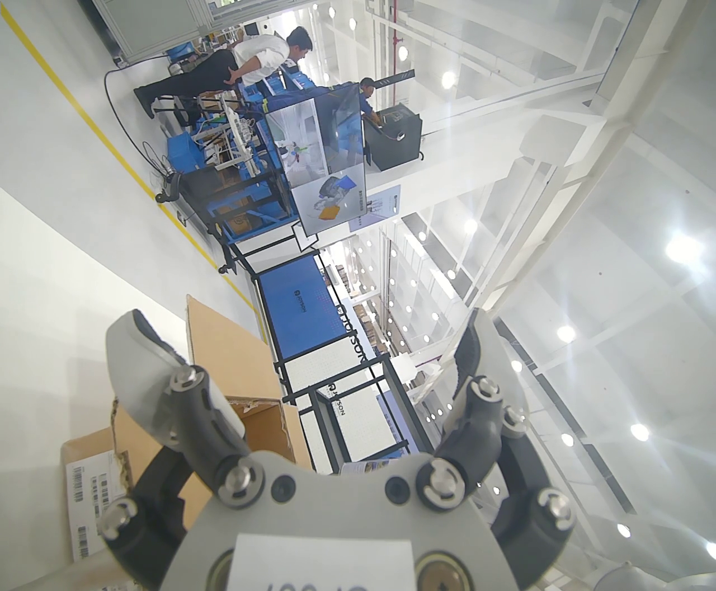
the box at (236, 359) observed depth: 0.39 m
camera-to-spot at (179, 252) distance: 2.16 m
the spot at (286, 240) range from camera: 3.67 m
